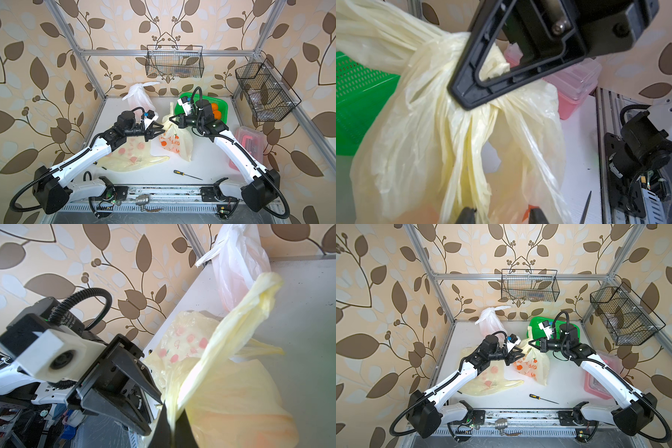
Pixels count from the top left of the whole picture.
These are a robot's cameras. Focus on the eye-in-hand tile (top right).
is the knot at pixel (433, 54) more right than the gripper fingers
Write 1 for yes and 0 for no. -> 0
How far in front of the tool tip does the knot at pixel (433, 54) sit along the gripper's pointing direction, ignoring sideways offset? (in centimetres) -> about 3.2cm
